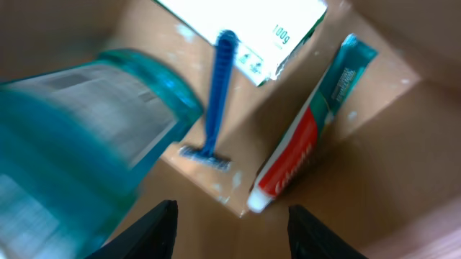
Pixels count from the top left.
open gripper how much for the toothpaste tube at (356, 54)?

2.1 cm

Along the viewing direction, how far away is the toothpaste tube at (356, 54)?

14.4 cm

